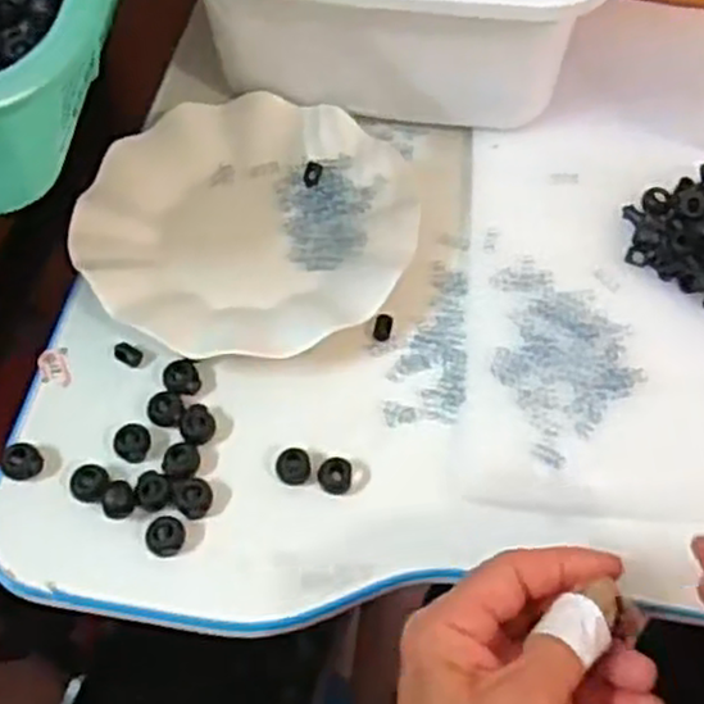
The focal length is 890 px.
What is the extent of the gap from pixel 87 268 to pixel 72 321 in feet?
0.105

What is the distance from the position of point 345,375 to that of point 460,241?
0.110 m

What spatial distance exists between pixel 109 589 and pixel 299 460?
4.02 inches

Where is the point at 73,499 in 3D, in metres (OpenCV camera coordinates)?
(-0.131, 0.069, 0.436)

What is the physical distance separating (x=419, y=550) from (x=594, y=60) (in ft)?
1.098

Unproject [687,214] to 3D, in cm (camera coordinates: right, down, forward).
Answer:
(19.7, -8.0, 50.9)

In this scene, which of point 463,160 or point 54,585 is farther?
point 463,160

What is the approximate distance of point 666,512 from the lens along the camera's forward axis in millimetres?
445

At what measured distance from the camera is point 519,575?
0.363m

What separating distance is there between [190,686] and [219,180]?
642mm

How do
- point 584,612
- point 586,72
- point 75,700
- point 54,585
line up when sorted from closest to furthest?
point 584,612, point 54,585, point 586,72, point 75,700

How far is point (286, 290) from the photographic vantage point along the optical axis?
489 millimetres

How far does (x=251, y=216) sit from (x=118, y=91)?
0.257 meters

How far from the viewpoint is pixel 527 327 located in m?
0.481

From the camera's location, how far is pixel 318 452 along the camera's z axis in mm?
454

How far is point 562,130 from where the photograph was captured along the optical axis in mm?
553

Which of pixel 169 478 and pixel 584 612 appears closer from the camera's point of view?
pixel 584 612

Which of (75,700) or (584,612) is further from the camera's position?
(75,700)

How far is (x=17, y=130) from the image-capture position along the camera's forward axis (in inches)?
14.41

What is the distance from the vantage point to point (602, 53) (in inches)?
22.06

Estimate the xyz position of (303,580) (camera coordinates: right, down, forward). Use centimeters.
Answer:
(-2.2, 10.4, 42.6)

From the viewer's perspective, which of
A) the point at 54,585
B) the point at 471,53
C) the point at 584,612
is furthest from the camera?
the point at 471,53

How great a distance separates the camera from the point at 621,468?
0.451 m
